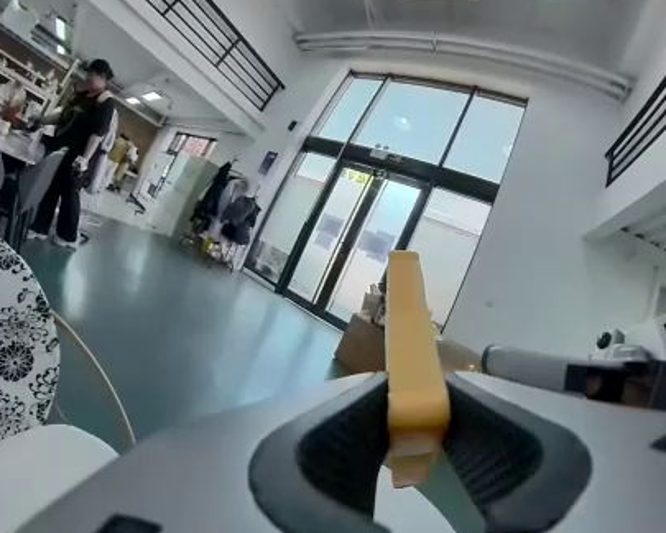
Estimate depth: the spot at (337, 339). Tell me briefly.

Around 3.14 meters.

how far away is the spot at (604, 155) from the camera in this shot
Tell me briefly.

Somewhere near 1.76 meters.

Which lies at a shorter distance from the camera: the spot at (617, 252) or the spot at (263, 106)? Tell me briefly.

The spot at (617, 252).

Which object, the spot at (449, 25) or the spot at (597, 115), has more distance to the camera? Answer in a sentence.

The spot at (449, 25) lies farther out.

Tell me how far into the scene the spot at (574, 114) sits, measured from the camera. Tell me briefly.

About 1.99 meters.

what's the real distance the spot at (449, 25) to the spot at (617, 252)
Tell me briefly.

Around 4.52 meters.

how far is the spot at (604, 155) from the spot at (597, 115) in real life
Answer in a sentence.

The distance is about 0.70 meters.

